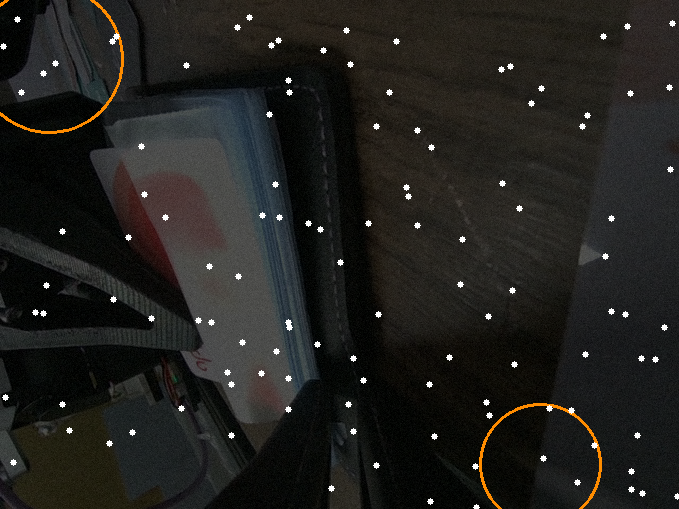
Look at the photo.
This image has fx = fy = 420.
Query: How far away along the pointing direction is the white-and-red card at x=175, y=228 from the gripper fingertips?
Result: ~2.1 centimetres
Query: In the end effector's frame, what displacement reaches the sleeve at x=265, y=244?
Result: 1.6 centimetres to the left, 3.8 centimetres up, 0.5 centimetres forward
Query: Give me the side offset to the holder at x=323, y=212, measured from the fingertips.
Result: 0.4 centimetres to the left
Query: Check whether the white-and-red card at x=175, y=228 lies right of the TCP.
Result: no
